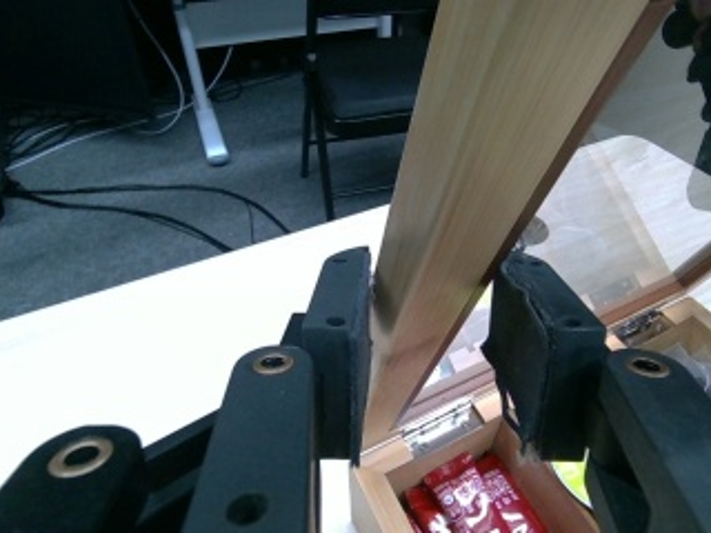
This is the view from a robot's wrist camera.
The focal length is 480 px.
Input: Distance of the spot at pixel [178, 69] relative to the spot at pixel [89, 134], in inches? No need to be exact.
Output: 16in
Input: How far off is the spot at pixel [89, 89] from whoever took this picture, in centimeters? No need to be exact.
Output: 162cm
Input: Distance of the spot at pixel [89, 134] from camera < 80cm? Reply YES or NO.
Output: NO
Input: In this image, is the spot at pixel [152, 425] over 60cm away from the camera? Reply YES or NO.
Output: NO
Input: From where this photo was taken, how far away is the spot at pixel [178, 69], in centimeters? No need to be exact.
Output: 189cm
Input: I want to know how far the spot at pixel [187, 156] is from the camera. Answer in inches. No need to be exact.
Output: 67in
